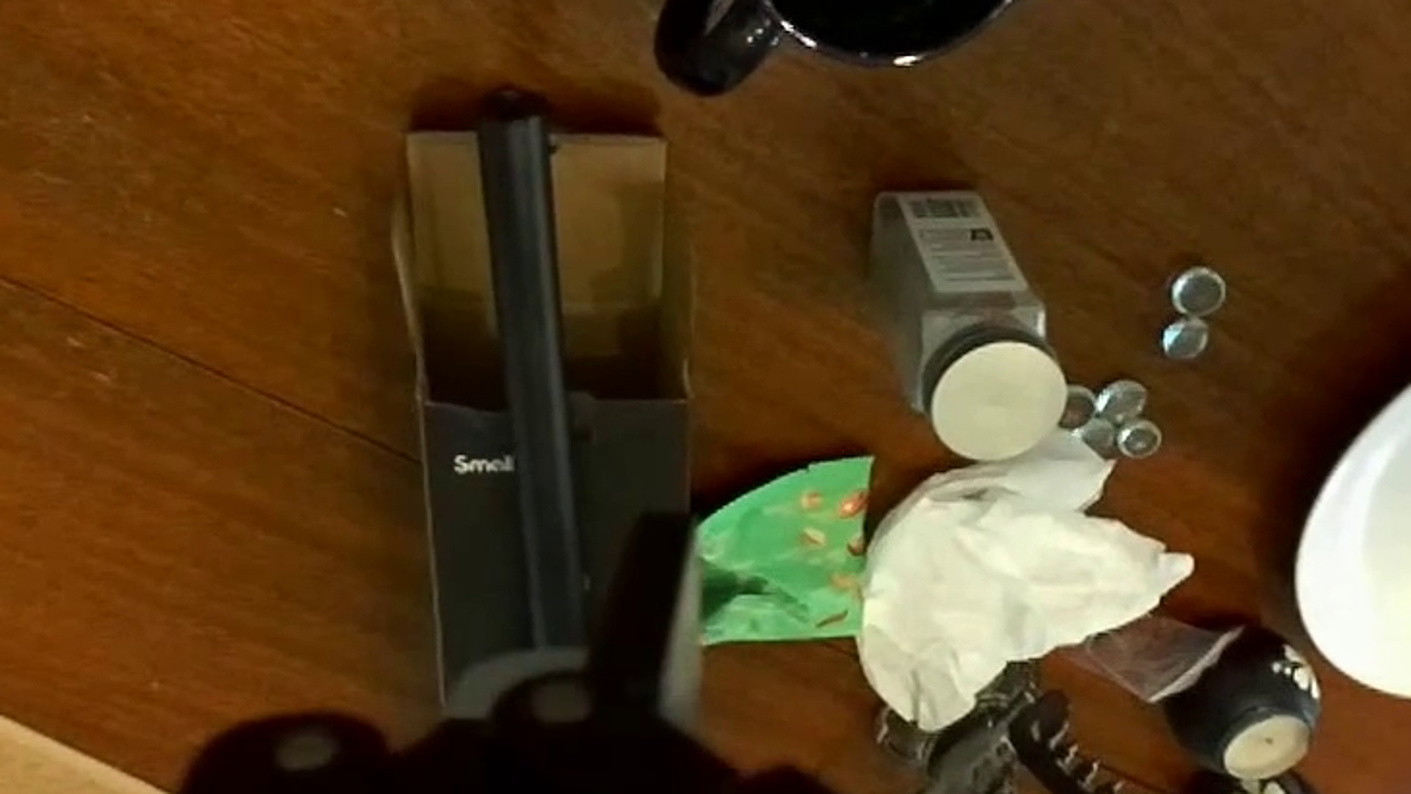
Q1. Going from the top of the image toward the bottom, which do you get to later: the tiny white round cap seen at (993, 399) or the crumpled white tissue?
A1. The crumpled white tissue

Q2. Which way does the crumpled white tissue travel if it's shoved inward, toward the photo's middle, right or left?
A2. Left

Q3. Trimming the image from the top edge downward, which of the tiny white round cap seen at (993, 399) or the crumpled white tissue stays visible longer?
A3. The crumpled white tissue

